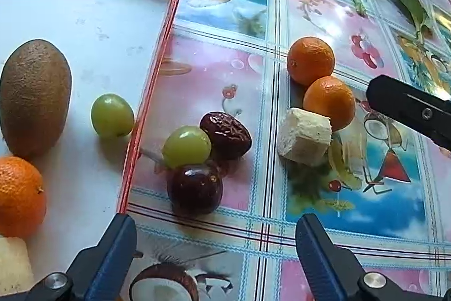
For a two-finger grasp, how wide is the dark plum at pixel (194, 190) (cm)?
2.6 cm
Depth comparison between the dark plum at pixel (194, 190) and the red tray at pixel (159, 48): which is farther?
the red tray
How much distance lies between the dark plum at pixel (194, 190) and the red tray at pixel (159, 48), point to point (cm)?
8.3 cm
